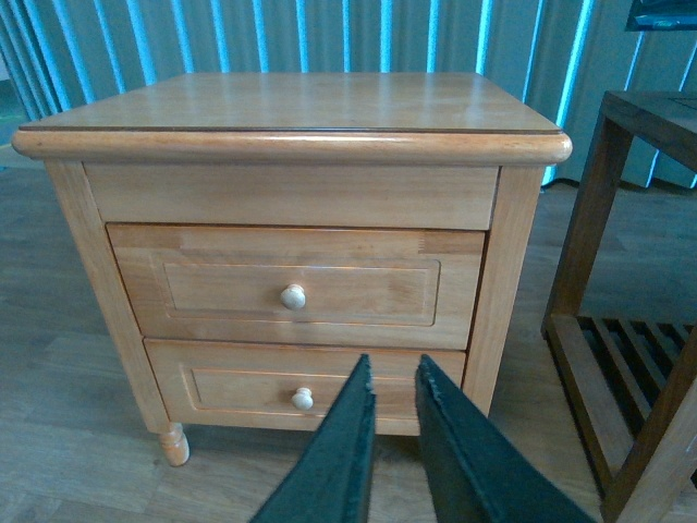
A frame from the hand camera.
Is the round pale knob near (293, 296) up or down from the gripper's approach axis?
down

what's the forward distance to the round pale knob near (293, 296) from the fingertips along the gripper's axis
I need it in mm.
roughly 281 mm

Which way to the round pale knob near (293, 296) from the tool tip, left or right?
left

